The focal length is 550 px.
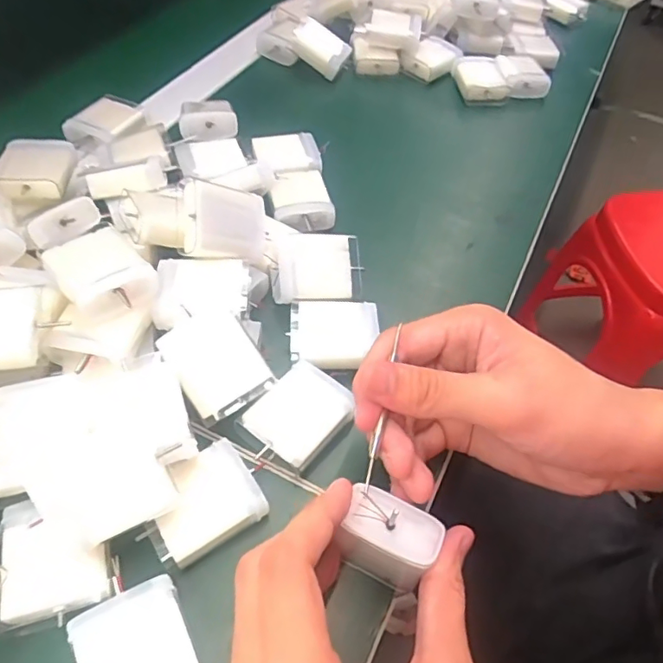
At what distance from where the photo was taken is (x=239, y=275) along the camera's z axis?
31.0 centimetres

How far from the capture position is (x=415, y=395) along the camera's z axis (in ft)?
0.75

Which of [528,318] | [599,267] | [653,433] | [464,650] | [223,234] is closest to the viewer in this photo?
[464,650]

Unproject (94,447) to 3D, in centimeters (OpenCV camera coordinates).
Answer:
(-10.1, 4.9, 23.4)

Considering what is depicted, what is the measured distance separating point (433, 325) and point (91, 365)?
164mm

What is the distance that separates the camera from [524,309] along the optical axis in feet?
3.64

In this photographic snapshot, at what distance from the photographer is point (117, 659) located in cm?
21.0

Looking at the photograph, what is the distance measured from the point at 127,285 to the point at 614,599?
15.22 inches

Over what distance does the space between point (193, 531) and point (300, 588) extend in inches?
3.25

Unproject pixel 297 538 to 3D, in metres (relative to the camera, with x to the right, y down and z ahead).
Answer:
(-0.012, 0.071, 0.187)

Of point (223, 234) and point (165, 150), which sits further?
point (165, 150)

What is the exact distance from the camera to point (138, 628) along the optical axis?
0.712 feet

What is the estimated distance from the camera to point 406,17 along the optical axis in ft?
1.74

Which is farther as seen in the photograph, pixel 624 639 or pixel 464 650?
pixel 624 639

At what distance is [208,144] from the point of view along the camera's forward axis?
40.5 centimetres

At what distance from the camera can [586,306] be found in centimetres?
124.9

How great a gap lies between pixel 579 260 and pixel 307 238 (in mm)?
800

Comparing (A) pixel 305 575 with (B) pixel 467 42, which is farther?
(B) pixel 467 42

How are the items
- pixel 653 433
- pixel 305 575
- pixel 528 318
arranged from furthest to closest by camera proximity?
pixel 528 318
pixel 653 433
pixel 305 575

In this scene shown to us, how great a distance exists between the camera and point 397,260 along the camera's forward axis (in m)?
0.37

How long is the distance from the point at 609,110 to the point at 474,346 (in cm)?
206.8

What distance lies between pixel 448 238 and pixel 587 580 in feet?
0.88

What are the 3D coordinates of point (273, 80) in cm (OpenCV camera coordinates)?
(-5.2, -22.7, 49.7)
